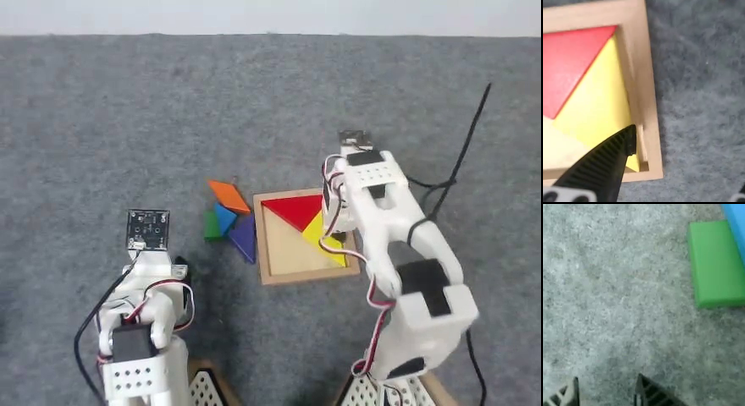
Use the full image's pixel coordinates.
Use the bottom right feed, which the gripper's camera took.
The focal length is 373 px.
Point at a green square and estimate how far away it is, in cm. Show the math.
Pixel: (718, 263)
Edges: (716, 222), (726, 305)
Apparent size = √((726 − 716)² + (305 − 222)²) = 84 px
Real size ≈ 3.4 cm
Distance = focal length × real size / apparent size = 373 × 3.4 / 84 = 15.1 cm
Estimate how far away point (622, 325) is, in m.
0.15
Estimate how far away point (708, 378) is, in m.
0.14
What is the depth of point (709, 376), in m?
0.14
